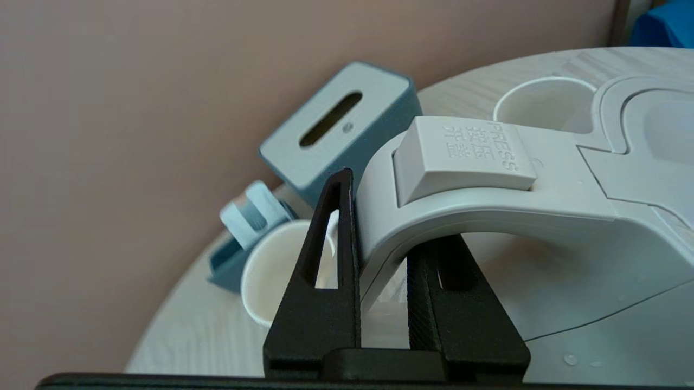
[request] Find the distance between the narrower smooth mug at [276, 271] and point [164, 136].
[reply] 21.3cm.
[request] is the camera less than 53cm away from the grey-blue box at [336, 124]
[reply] Yes.
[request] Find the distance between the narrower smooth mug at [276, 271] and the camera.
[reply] 32.8cm.
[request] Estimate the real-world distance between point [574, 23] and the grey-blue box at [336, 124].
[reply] 47.1cm.
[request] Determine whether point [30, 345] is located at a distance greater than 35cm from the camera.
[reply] Yes.
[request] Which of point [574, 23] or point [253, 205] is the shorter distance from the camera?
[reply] Point [253, 205].
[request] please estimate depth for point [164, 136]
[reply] 40.1cm.
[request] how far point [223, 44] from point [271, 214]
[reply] 19.9cm.
